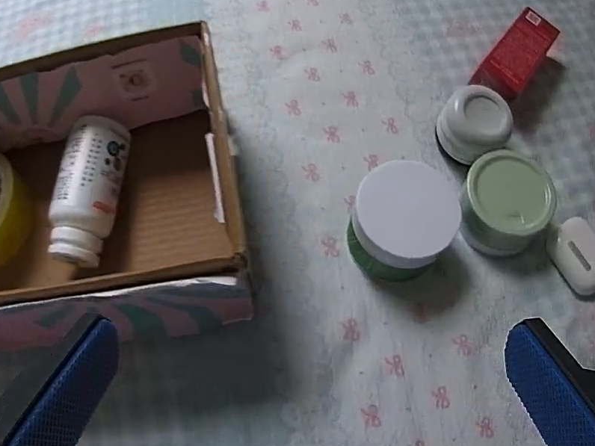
Prompt: If the goal is to get the red box at (507, 70) nearer the photo's vertical midline, should I tap its right or left side?
(1) left
(2) right
Response: (2) right

Prompt: Compared with the left side of the image, does the right side show more or less of the red box at (507, 70)?
(1) more
(2) less
Response: (1) more

